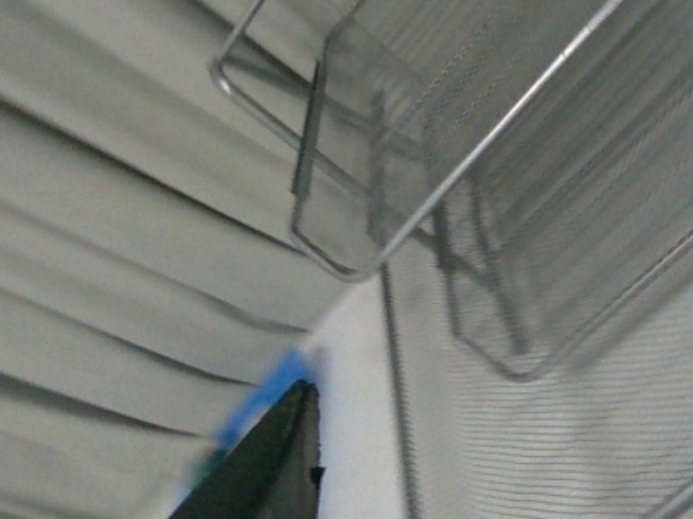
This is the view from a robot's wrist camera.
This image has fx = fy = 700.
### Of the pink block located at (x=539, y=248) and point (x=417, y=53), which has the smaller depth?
I don't see a pink block.

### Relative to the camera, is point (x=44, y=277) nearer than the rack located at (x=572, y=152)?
No

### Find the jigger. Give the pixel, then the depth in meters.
I don't see any jigger in this image.

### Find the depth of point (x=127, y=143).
I'd estimate 0.655 meters.

